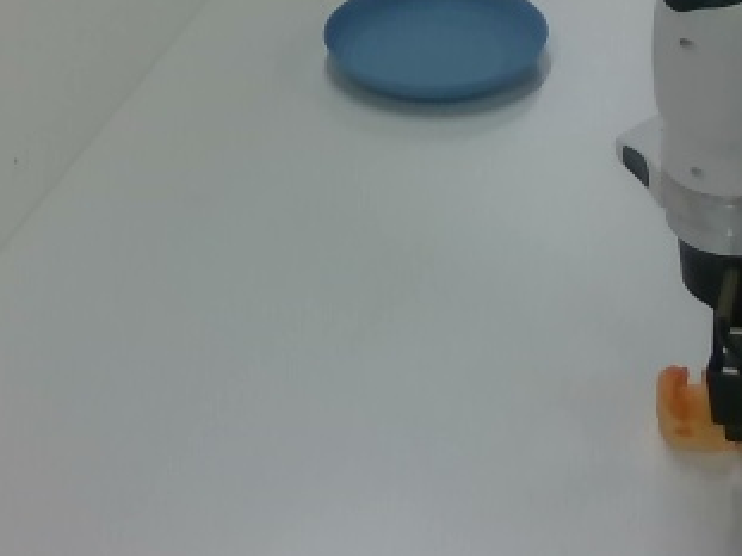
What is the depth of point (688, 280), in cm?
89.6
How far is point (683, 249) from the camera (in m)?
0.884
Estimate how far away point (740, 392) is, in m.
0.885
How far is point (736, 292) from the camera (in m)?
0.870
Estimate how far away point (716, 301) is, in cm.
88.3
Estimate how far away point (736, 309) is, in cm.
87.9
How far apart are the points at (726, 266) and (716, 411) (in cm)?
10.2
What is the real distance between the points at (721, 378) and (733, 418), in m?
0.047
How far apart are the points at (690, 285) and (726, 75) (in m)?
0.180
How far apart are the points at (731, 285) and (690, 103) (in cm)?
14.1
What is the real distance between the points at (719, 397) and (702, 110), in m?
0.208
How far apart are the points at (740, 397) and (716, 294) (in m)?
0.066
